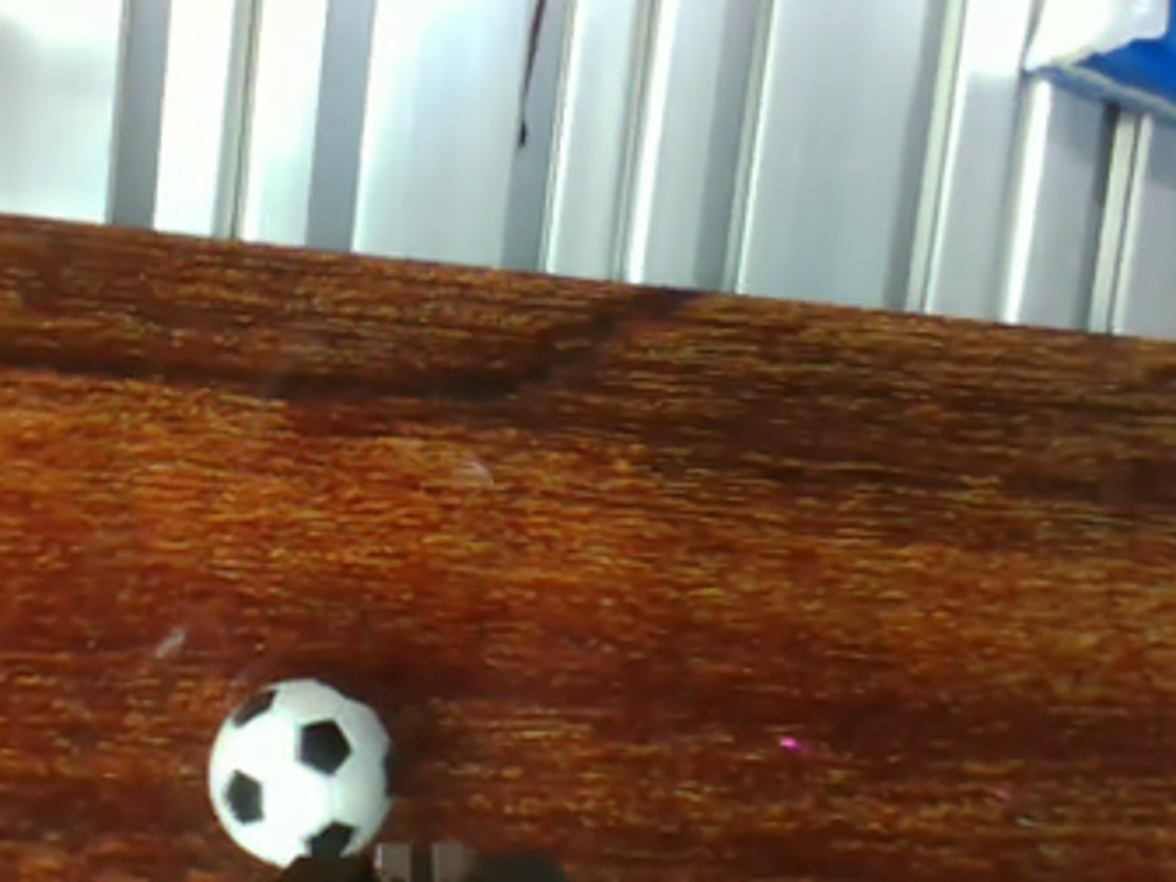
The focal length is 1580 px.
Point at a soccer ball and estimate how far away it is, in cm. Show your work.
Pixel: (302, 747)
Endpoints: (211, 771), (386, 771)
Apparent size = 386 − 211 = 175 px
True size ≈ 3.3 cm
Depth = focal length × true size / apparent size = 1580 × 3.3 / 175 = 29.8 cm
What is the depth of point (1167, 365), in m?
0.33
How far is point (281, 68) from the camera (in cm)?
31.7
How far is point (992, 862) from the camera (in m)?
0.34
